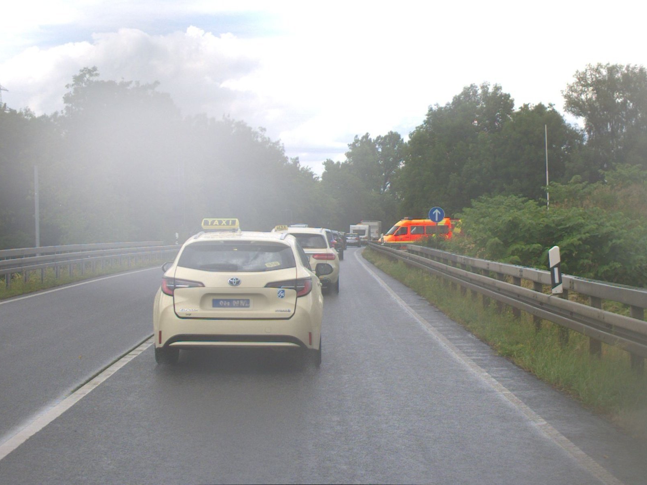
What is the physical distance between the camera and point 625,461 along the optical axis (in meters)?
9.14

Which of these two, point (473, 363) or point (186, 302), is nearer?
point (186, 302)

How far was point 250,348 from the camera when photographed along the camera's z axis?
44.2 ft

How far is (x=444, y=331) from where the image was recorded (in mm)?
20286

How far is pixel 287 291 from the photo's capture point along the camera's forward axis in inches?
535

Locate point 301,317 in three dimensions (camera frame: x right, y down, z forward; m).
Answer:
(-0.22, 0.73, 13.55)

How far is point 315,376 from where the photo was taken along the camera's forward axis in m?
13.7

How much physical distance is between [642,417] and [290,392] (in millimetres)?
3869

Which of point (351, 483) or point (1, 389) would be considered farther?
point (1, 389)

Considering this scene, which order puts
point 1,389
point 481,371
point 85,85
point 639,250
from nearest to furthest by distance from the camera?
point 1,389
point 481,371
point 639,250
point 85,85

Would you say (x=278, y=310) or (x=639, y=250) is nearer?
(x=278, y=310)

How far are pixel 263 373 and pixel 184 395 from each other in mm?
1096

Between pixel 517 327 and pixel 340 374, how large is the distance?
20.9 ft

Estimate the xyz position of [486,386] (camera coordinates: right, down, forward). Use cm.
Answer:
(155, 136, 1322)

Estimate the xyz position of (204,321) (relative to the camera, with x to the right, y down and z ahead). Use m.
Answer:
(-1.16, 0.76, 13.52)

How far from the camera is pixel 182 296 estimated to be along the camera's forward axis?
1360 centimetres

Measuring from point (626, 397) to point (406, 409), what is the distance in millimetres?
1877

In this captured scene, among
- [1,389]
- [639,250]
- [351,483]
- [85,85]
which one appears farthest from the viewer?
[85,85]

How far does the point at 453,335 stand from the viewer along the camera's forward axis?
19.5 m

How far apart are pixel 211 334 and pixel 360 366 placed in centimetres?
223

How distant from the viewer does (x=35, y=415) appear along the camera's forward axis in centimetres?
1101

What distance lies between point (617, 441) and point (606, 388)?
80.4 inches

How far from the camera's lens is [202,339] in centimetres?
1349
